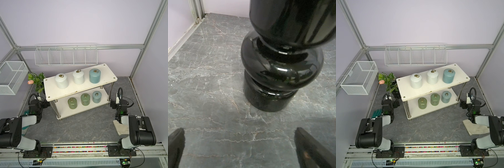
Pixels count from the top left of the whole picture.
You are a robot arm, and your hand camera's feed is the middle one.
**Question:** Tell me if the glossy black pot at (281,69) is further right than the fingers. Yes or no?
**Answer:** yes

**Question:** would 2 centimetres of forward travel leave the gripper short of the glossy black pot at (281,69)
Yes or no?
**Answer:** yes

